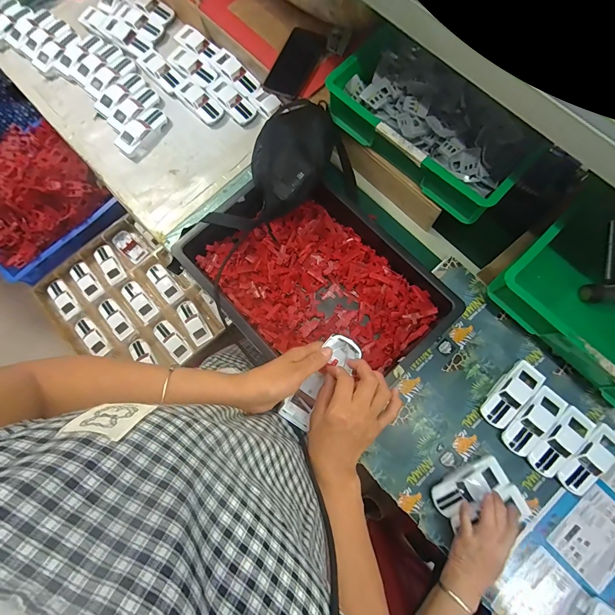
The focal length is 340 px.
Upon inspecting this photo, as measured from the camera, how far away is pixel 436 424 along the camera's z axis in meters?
0.623

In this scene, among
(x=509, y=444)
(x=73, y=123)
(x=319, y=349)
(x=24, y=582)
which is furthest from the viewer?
(x=73, y=123)

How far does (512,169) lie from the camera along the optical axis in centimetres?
56.5

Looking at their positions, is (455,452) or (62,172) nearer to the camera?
(455,452)

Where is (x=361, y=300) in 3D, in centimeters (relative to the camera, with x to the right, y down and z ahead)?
(10.6, -1.4, 66.0)

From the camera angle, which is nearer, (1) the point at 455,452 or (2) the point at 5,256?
(1) the point at 455,452

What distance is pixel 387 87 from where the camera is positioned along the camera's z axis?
1.885 ft

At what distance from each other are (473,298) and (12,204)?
1.150 meters

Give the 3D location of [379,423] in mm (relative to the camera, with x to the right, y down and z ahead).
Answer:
(85, 137, 399)

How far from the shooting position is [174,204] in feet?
2.463

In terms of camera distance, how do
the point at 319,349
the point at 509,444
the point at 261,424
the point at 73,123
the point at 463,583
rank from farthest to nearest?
the point at 73,123, the point at 509,444, the point at 463,583, the point at 319,349, the point at 261,424

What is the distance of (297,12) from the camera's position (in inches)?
29.10

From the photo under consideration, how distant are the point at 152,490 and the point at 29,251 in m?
1.034

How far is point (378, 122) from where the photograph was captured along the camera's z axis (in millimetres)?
576

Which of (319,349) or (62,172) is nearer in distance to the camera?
(319,349)

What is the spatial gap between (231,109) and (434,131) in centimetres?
46.7

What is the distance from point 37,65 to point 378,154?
0.869 meters

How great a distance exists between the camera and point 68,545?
15.1 cm

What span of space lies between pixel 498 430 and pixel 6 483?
68.5 cm

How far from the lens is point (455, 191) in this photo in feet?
1.866

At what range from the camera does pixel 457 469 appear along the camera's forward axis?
0.597 metres

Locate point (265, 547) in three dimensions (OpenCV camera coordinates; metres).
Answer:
(-0.027, 0.151, 0.212)

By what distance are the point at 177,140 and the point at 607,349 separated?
3.140 feet
